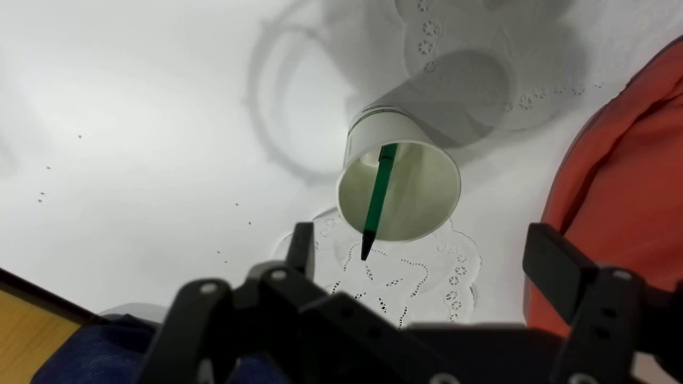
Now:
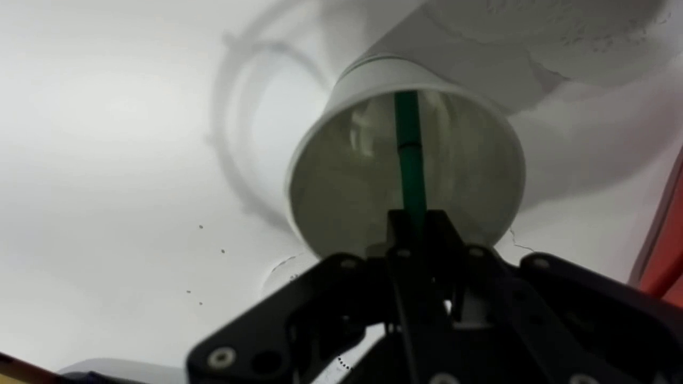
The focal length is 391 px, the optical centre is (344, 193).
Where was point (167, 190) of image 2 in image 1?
[217, 177]
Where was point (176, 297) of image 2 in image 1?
[208, 257]
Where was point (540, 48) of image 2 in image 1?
[471, 106]
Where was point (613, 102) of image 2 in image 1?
[514, 142]
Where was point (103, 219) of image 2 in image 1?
[166, 195]
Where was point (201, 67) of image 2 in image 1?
[257, 99]
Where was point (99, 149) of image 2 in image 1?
[176, 145]
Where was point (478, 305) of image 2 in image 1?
on the gripper
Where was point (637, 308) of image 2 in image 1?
on the gripper
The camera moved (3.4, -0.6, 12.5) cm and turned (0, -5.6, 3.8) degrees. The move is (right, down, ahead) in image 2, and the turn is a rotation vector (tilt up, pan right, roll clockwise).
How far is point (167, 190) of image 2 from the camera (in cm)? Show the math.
Same point in image 1: (217, 177)
Lens distortion: small
With the camera's turn undone = (217, 177) rotated by (0, 5.6, -3.8) degrees = (257, 184)
Parallax in x = 257 - 167 = 90 px
Pixels from centre = 257 - 344 = -87 px
Depth = (focal length × move right - pixels from centre × move ahead) / parallax = (391 × 3.4 - (-87) × 12.5) / 90 = (1329.4 - (-1087.5)) / 90 = 2416.9 / 90 = 26.9 cm
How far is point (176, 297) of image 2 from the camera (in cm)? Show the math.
Same point in image 1: (208, 257)
Lens distortion: small
With the camera's turn undone = (208, 257) rotated by (0, 5.6, -3.8) degrees = (254, 263)
Parallax in x = 254 - 176 = 78 px
Pixels from centre = 254 - 344 = -90 px
Depth = (focal length × move right - pixels from centre × move ahead) / parallax = (391 × 3.4 - (-90) × 12.5) / 78 = (1329.4 - (-1125)) / 78 = 2454.4 / 78 = 31.5 cm
